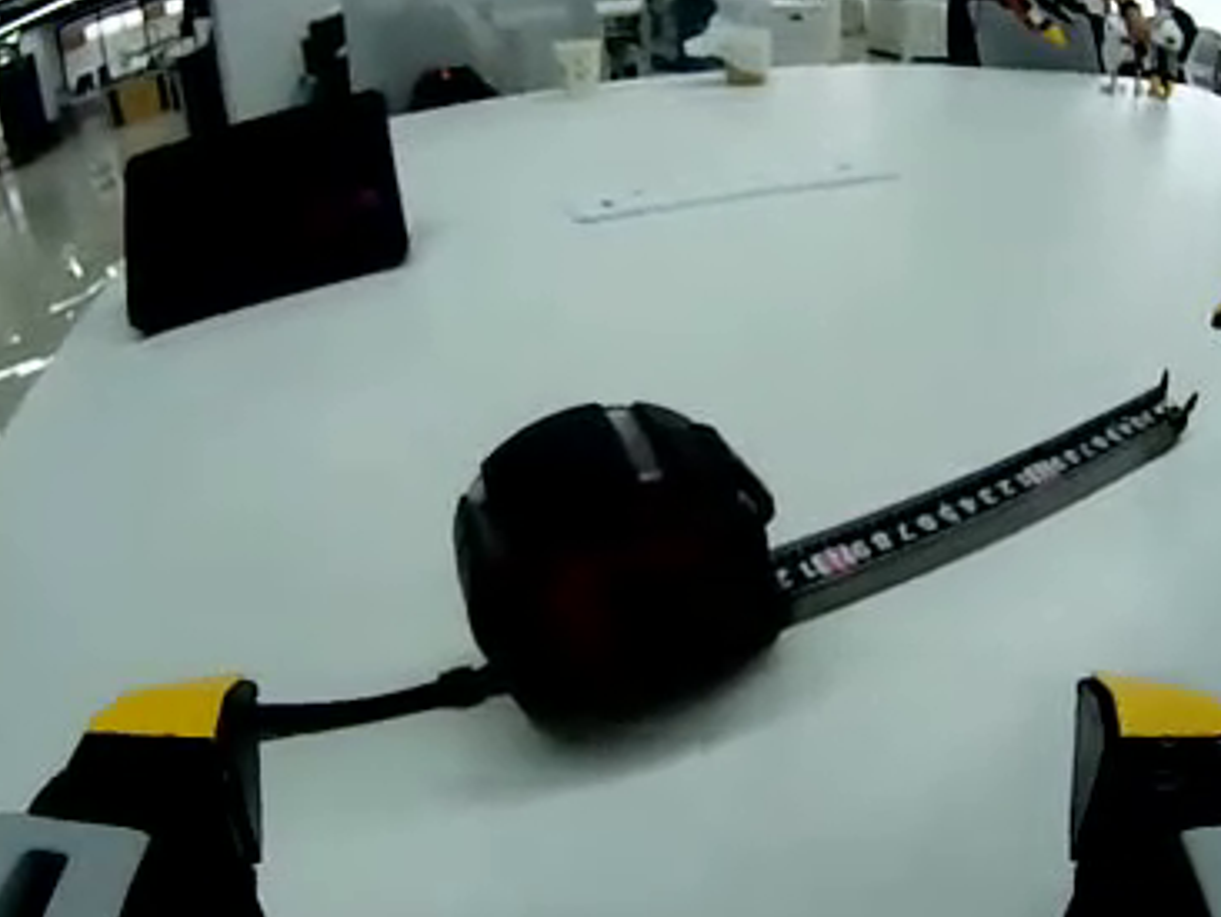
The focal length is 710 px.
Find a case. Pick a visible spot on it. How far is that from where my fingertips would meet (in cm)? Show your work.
Where the fingertips would meet: at (708, 693), depth ~ 11.6 cm
Case: at (612, 561), depth ~ 16.0 cm
Ahead = object depth - fingertip depth = 16.0 - 11.6 = 4.4 cm
Right of the fingertips ~ -2.2 cm
Down from the fingertips ~ -1.2 cm
Distance = sqrt(ahead**2 + right**2 + down**2) = sqrt(4.4**2 + (-2.2)**2 + (-1.2)**2) = 5.1 cm
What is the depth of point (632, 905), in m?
0.145
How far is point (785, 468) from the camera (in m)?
0.292
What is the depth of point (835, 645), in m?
0.217
